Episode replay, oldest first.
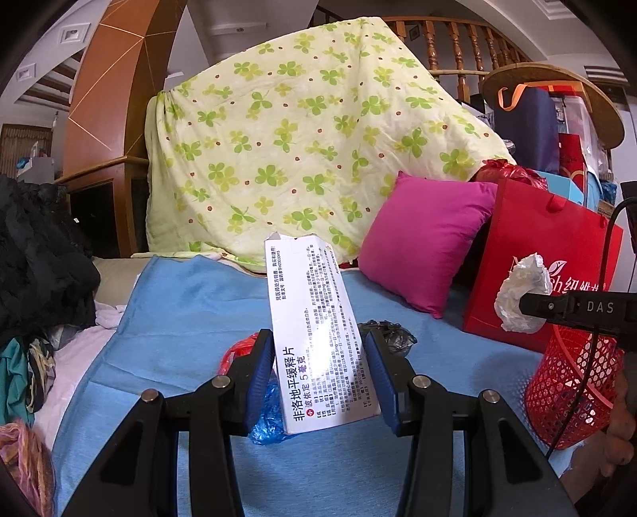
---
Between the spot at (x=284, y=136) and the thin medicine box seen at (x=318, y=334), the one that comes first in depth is the thin medicine box seen at (x=318, y=334).
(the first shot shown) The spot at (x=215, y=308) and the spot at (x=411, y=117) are 845 millimetres apart.
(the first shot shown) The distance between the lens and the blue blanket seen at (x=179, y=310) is 511 millimetres.
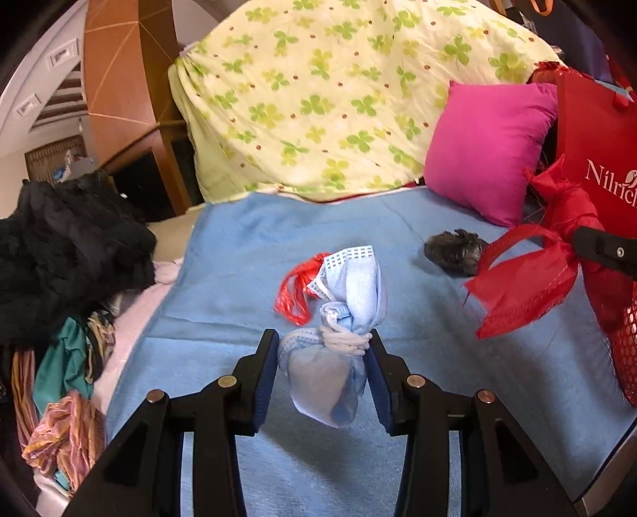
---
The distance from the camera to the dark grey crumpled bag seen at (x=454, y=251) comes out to 286 millimetres.
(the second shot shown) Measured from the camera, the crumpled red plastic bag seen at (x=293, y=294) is 344 millimetres away.
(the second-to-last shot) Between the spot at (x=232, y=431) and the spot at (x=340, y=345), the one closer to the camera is the spot at (x=232, y=431).
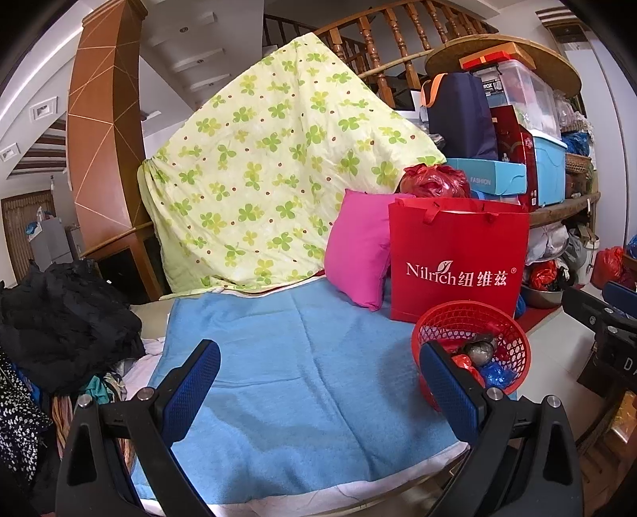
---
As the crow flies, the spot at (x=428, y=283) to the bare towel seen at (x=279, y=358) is 423 millimetres.
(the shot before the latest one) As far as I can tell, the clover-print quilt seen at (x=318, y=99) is 769 millimetres from the camera.
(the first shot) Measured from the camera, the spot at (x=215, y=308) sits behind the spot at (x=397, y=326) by 164 millimetres.
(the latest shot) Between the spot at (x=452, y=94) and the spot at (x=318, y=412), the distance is 1055 millimetres.
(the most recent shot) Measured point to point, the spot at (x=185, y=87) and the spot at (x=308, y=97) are 3346 millimetres apart.
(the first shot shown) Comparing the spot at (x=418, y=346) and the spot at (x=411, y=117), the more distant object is the spot at (x=411, y=117).
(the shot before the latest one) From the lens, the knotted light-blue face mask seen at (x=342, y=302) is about 104 millimetres away.
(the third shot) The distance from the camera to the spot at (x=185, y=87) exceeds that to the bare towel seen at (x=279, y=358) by 1990 millimetres.
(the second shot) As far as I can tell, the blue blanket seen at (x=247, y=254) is 521 millimetres from the camera.
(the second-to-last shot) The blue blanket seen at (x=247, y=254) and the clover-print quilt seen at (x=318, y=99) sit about 695 millimetres from each other.
